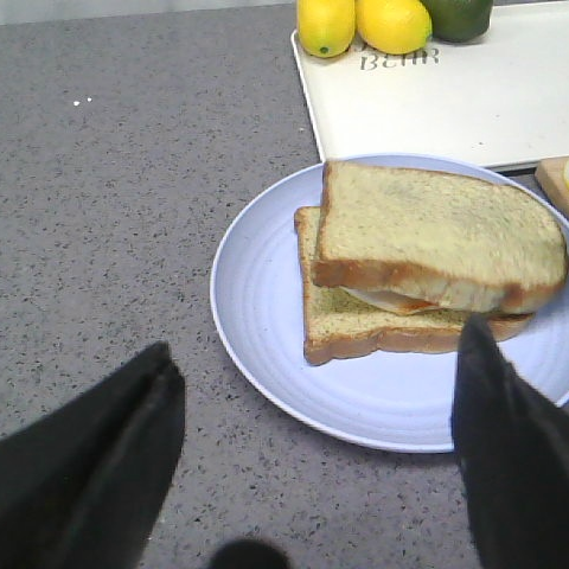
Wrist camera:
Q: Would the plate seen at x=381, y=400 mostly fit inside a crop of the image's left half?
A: No.
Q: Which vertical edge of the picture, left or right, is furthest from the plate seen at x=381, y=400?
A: Left.
